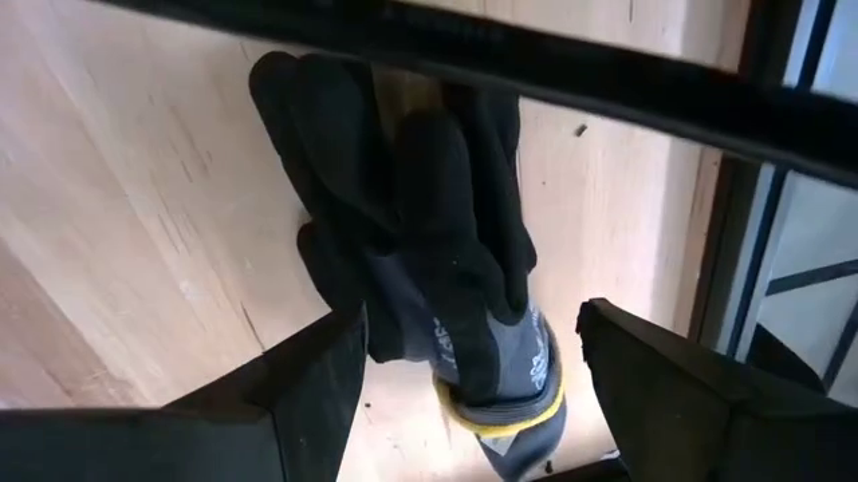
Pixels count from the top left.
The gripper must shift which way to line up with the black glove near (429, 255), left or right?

left

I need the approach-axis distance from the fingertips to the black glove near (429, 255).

around 1.6 cm

